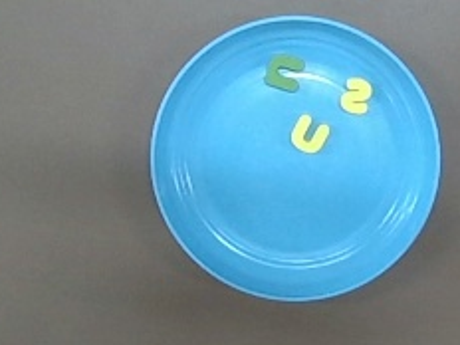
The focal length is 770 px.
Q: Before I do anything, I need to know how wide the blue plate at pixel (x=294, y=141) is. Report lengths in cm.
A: 19.7 cm
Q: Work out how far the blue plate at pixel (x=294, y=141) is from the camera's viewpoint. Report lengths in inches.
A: 21.3 in
